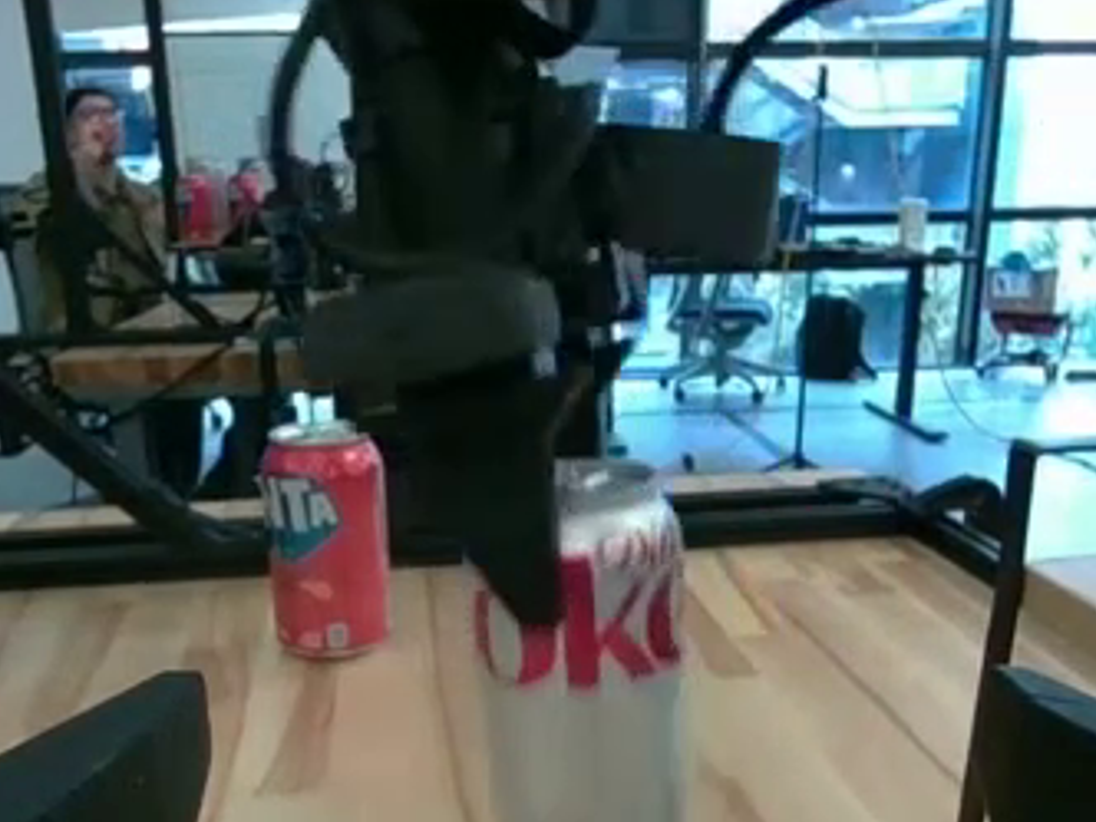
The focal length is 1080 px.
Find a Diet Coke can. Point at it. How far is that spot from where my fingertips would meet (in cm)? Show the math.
Where the fingertips would meet: at (620, 732), depth ≈ 10.9 cm
Diet Coke can: at (585, 681), depth ≈ 30.6 cm
Ahead = object depth - fingertip depth = 30.6 - 10.9 = 19.7 cm
Right of the fingertips ≈ 0.9 cm
Down from the fingertips ≈ 1.9 cm
Straight-line distance = sqrt(ahead^2 + right^2 + down^2) = sqrt(19.7^2 + 0.9^2 + 1.9^2) = 19.8 cm
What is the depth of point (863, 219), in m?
3.84
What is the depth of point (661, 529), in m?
0.31
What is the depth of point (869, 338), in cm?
380.1
